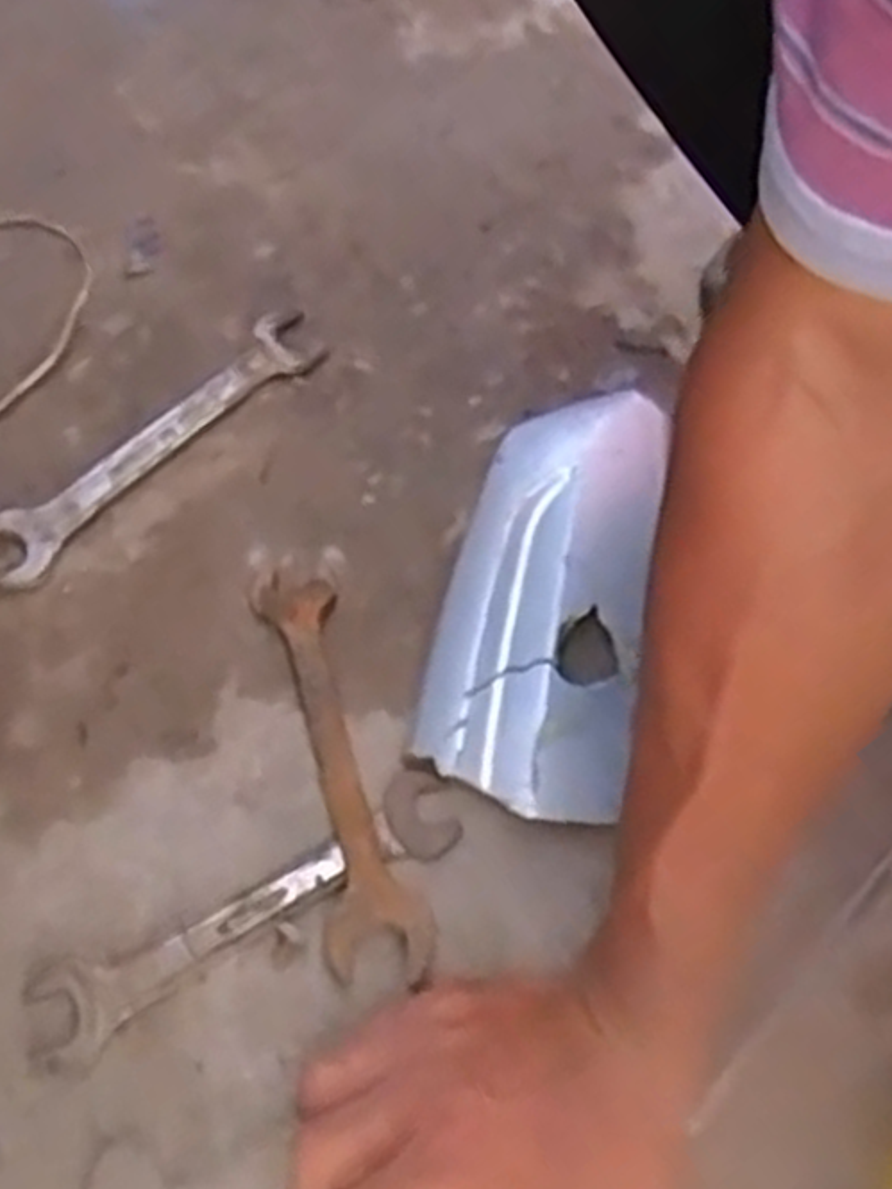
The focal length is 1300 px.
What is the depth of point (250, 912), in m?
0.527
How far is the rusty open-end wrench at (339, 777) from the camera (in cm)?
56.6
